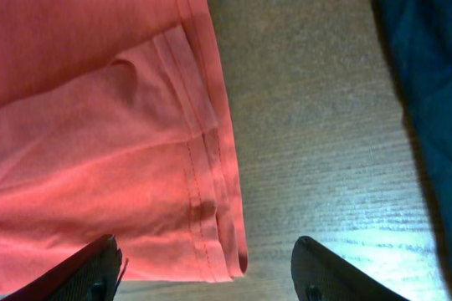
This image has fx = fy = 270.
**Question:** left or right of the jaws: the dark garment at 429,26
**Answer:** Easy: right.

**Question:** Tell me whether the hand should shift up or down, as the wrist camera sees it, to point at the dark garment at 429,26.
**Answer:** Nudge it up.

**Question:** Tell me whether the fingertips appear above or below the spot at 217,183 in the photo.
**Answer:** The fingertips appear below the spot at 217,183 in the photo.

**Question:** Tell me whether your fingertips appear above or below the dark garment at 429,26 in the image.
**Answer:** In the image, the fingertips are below the dark garment at 429,26.

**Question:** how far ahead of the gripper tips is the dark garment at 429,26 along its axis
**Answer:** Approx. 2.2 in.

